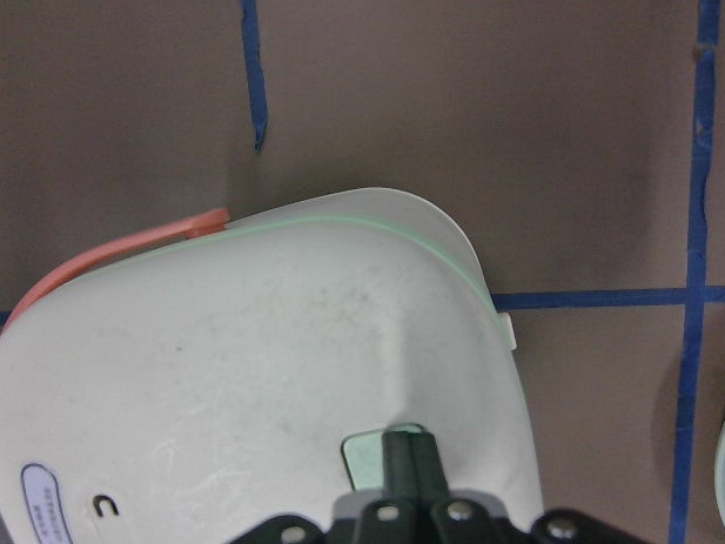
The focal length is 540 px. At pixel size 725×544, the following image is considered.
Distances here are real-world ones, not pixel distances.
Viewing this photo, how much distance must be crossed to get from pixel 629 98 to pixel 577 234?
7.7 centimetres

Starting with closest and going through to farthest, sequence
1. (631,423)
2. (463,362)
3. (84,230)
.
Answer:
(463,362)
(631,423)
(84,230)

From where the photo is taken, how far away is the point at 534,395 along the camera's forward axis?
33.5 cm

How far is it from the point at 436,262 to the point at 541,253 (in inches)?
7.00

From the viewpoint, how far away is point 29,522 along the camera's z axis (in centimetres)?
18.0

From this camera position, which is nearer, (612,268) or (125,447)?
(125,447)

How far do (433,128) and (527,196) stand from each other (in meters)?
0.066

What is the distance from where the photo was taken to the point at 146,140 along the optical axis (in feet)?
1.098

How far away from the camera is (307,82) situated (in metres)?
0.310

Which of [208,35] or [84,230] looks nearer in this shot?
[208,35]

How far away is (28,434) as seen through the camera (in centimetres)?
17.0

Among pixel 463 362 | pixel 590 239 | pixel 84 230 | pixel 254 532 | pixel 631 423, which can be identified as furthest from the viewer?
pixel 84 230

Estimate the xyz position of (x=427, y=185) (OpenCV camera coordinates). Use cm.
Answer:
(3.7, -5.0, 31.3)

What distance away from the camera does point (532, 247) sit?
31.2cm

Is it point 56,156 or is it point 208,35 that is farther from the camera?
point 56,156

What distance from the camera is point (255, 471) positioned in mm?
159

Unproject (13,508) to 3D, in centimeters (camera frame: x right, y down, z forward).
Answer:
(-11.5, 7.8, 18.0)

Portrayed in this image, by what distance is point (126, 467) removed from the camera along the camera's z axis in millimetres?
166

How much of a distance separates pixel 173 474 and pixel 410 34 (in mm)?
245

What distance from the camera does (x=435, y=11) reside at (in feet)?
0.948

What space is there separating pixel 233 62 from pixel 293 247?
0.204 m

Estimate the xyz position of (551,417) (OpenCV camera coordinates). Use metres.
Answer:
(0.118, 0.091, 0.337)

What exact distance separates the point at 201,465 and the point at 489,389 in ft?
0.284
